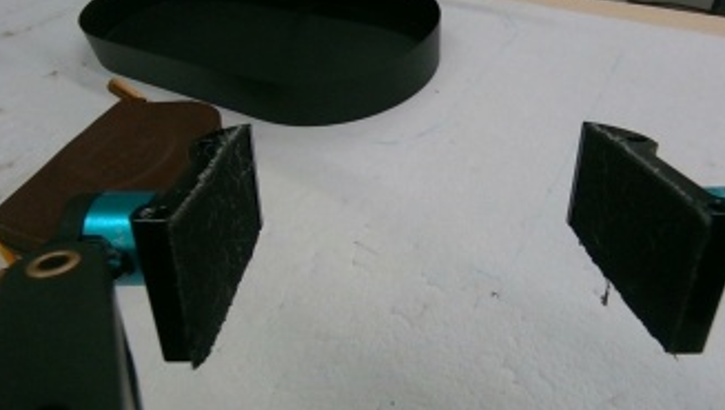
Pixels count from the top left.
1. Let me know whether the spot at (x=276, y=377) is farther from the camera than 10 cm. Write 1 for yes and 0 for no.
1
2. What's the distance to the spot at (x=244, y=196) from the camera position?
10.1 cm
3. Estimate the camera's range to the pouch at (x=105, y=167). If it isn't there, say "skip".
23.4 cm
